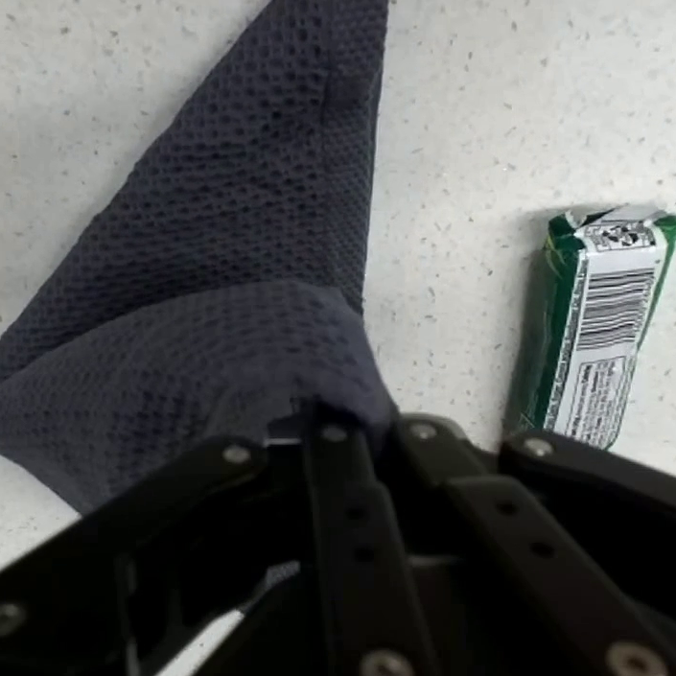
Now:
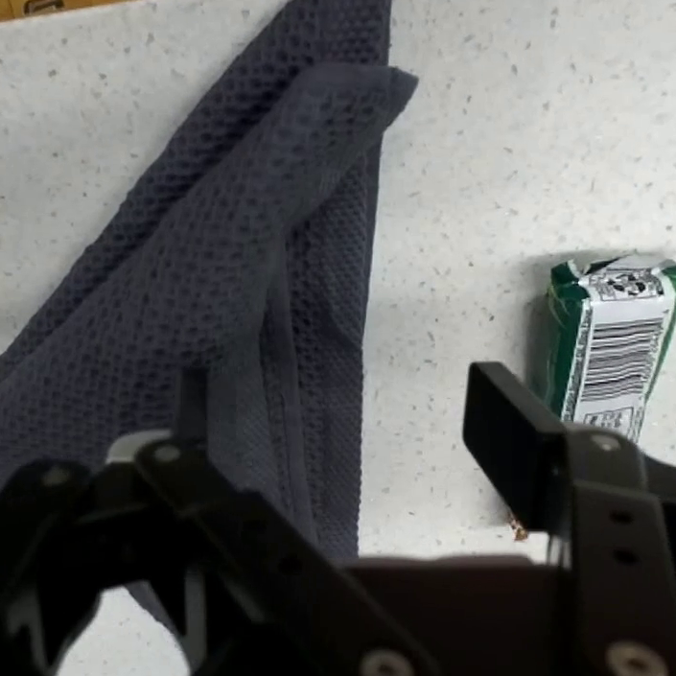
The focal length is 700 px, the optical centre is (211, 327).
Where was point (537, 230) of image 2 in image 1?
[534, 185]
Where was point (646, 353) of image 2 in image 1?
[639, 302]
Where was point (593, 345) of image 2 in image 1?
[588, 295]
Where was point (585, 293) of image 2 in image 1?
[581, 244]
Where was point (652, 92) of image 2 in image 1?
[645, 48]
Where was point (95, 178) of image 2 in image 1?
[106, 137]
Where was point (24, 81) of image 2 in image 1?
[36, 38]
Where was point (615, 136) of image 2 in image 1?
[609, 92]
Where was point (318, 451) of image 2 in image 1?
hidden
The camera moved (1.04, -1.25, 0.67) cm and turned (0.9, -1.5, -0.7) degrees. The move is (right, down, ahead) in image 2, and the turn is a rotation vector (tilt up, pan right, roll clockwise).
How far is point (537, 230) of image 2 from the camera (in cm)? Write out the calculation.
Same point in image 1: (534, 185)
Lens distortion: small
With the camera's turn undone = (534, 185) rotated by (-0.9, 1.5, 0.7) degrees = (557, 199)
Parallax in y = 199 − 230 = -31 px
Pixels from centre = 199 − 327 = -128 px
Depth = (focal length × move down − pixels from centre × move ahead) ÷ parallax = (700 × (-1.25) − (-128) × 0.67) ÷ (-31) = (-875 − (-85.76)) ÷ (-31) = -789.24 ÷ (-31) = 25.5 cm
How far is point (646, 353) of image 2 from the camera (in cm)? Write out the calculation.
Same point in image 1: (639, 302)
Lens distortion: small
With the camera's turn undone = (639, 302) rotated by (-0.9, 1.5, 0.7) degrees = (665, 318)
Parallax in y = 318 − 353 = -35 px
Pixels from centre = 318 − 327 = -9 px
Depth = (focal length × move down − pixels from centre × move ahead) ÷ parallax = (700 × (-1.25) − (-9) × 0.67) ÷ (-35) = (-875 − (-6.03)) ÷ (-35) = -868.97 ÷ (-35) = 24.8 cm
